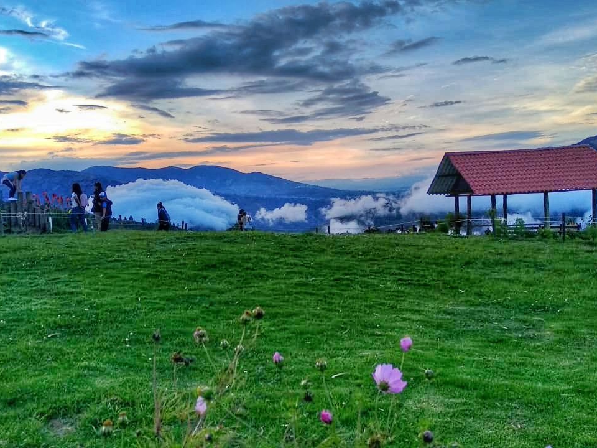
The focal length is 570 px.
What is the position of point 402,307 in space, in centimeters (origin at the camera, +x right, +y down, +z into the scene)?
(169, 137, 931)

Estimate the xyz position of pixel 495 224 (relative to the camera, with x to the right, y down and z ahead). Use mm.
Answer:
(7048, 13, 20291)

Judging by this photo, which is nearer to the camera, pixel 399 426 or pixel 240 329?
pixel 399 426

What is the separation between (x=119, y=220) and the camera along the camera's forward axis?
27167 millimetres

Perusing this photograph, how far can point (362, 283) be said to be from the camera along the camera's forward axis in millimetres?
10970

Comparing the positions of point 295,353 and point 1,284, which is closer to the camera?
point 295,353

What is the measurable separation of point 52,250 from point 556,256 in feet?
40.9

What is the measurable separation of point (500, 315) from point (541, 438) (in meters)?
4.66

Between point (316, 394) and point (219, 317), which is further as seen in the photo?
point (219, 317)

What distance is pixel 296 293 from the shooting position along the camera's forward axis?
10.0 metres

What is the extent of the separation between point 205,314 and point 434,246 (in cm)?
945

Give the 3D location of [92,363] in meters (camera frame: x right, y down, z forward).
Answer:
(-2.24, 1.51, 6.23)

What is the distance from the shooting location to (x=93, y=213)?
20.4m

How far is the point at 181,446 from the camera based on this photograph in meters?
2.21

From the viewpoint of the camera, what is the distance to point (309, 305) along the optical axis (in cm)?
919

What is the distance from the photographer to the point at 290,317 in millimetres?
8463

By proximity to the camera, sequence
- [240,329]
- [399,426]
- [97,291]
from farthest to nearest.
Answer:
[97,291] → [240,329] → [399,426]

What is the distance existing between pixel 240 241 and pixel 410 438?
11.9 m

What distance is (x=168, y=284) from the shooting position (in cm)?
1029

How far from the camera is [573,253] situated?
1516 cm

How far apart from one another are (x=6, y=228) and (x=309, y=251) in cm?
1104

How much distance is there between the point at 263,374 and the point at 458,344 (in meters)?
2.83

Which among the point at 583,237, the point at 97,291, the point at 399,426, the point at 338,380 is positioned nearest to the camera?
the point at 399,426
